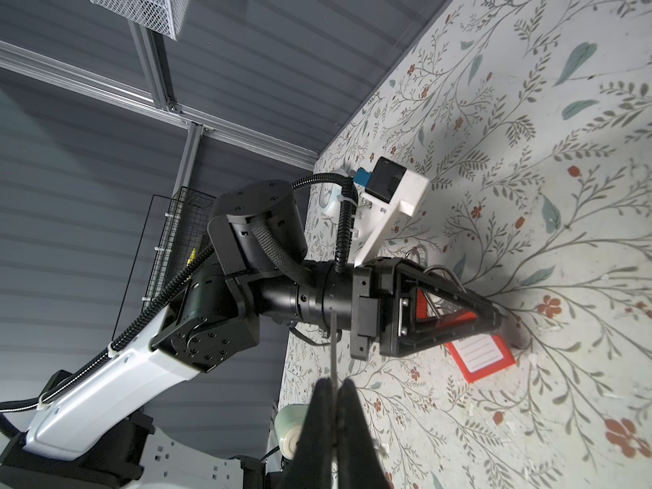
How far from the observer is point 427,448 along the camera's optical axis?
27.9cm

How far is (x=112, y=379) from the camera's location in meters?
0.257

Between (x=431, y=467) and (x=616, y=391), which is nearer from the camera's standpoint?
(x=616, y=391)

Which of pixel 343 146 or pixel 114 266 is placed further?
pixel 114 266

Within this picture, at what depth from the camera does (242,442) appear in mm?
796

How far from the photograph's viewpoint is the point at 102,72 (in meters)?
0.724

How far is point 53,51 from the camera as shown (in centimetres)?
67.9

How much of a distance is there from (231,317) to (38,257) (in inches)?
29.15

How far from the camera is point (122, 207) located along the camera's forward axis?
745 millimetres

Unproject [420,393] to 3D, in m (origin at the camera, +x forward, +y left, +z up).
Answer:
(0.301, -0.105, -0.153)

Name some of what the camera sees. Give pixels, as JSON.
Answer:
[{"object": "key", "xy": [333, 339]}]

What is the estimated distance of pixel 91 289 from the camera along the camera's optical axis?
2.309ft

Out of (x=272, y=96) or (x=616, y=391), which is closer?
(x=616, y=391)

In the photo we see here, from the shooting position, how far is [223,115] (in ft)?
2.679

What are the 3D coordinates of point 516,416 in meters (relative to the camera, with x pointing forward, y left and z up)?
(0.205, -0.146, -0.123)

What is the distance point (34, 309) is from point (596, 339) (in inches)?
38.62

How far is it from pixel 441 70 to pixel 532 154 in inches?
8.13

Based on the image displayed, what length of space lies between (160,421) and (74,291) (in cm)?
37.0
